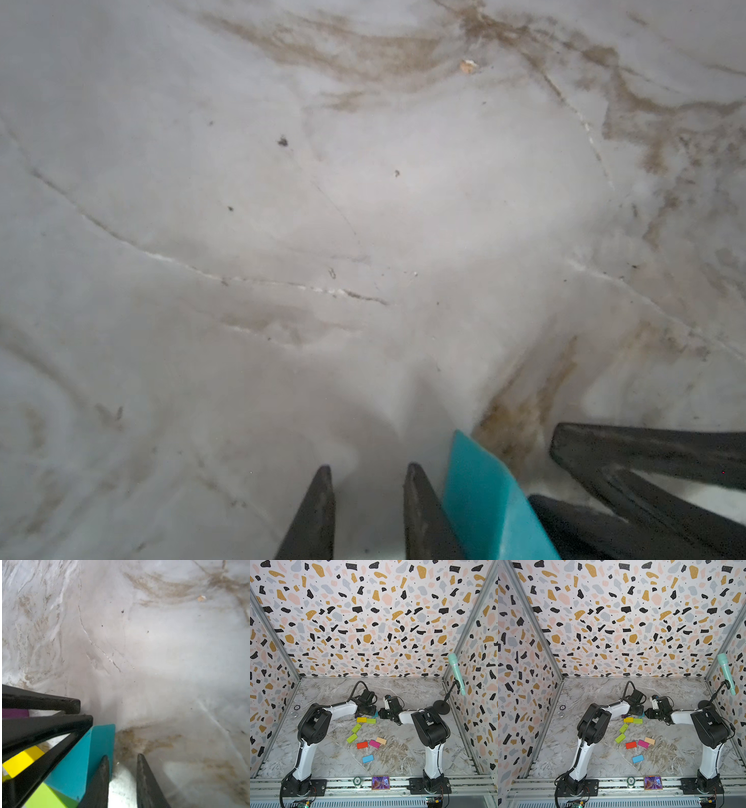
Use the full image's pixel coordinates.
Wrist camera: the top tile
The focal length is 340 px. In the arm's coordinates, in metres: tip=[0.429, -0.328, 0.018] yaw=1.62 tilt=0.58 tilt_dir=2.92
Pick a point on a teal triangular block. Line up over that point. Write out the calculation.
Teal triangular block: at (482, 504)
Spot straight below the gripper: (367, 478)
Error right in the image: about 0.024 m
Error up in the image: about 0.001 m
Image right, in the arm's axes = (cos(yaw), sin(yaw)) = (cos(1.62), sin(1.62)) = (-0.049, 0.999)
Image up, in the arm's axes = (-sin(yaw), cos(yaw)) = (-0.999, -0.049)
Move = error right * image right + error up * image up = 0.024 * (-0.049, 0.999) + 0.001 * (-0.999, -0.049) = (-0.002, 0.024) m
Target = tip + move = (0.429, -0.328) + (-0.002, 0.024) = (0.427, -0.304) m
Length of the move = sqrt((-0.002)^2 + 0.024^2) = 0.024 m
Lined up to begin with (within 0.02 m)? 0.024 >= 0.02, so no
